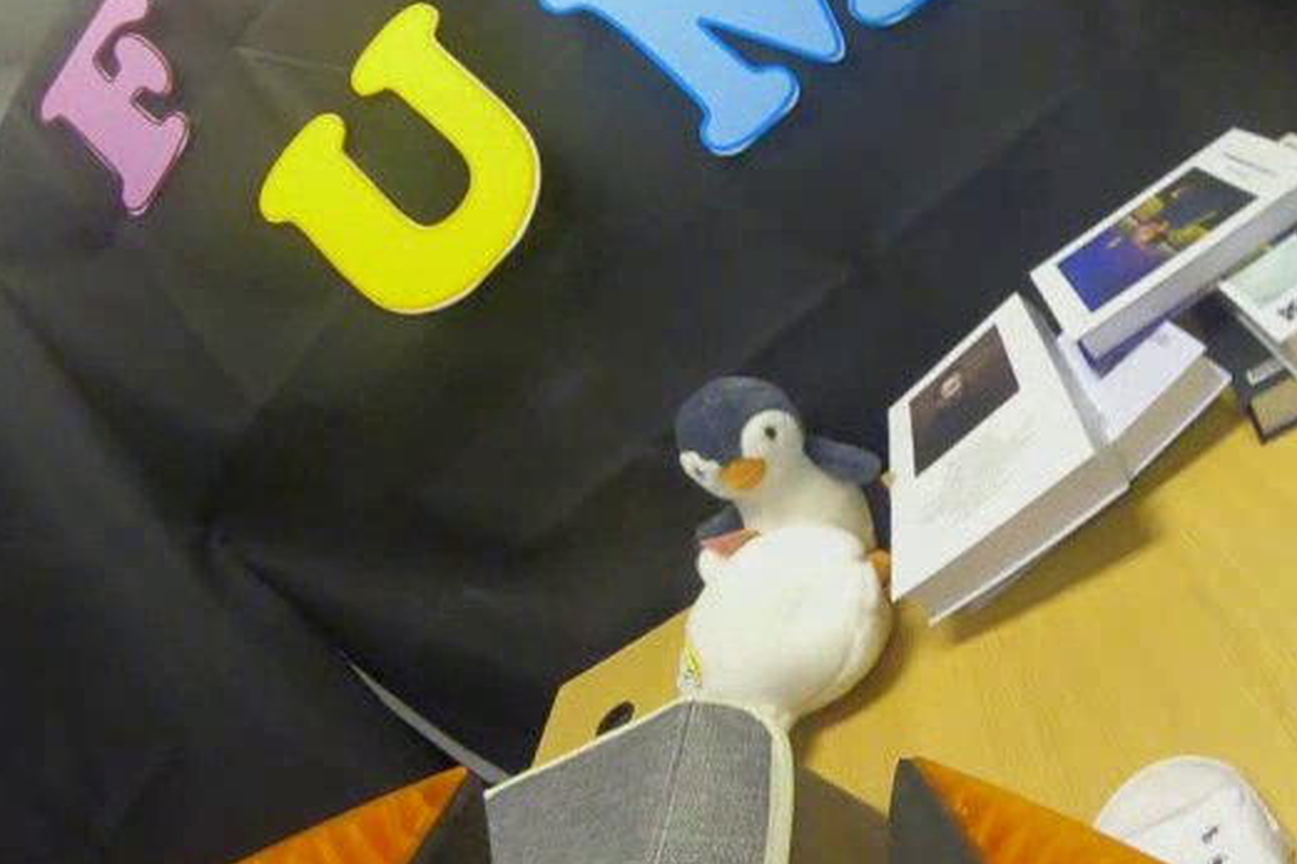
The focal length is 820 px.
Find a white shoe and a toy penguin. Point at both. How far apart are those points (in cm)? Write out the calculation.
White shoe: pixel (1188, 810), depth ≈ 26.0 cm
Toy penguin: pixel (790, 474), depth ≈ 63.2 cm
Gap across the image ≈ 19.8 cm
Depth gap = 63.2 − 26.0 = 37.2 cm
Distance = √(gap across the image² + depth gap²) = √(19.8² + 37.2²) = 42.1 cm
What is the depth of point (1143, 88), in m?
0.623
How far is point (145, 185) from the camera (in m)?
0.853
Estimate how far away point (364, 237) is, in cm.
84.1
